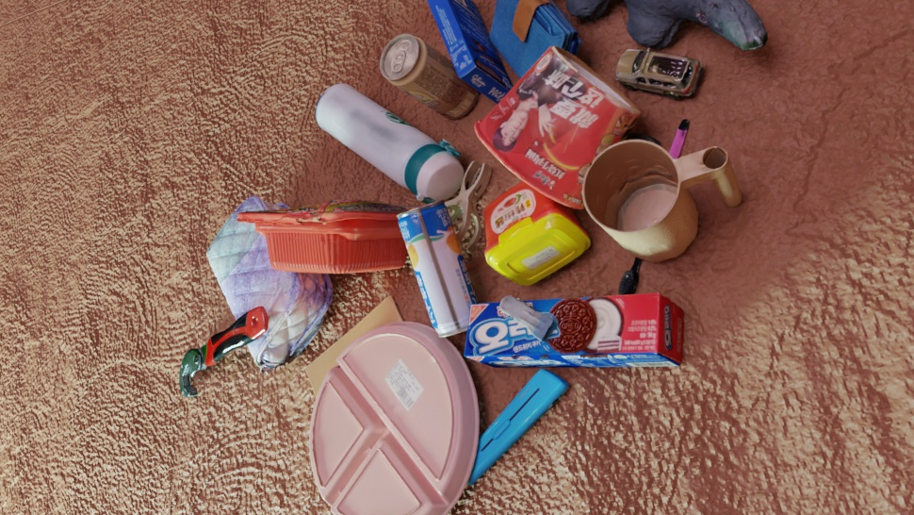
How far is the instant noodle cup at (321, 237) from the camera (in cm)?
96.7
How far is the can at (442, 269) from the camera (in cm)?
89.6
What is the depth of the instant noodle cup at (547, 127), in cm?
83.1
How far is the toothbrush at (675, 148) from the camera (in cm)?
82.3
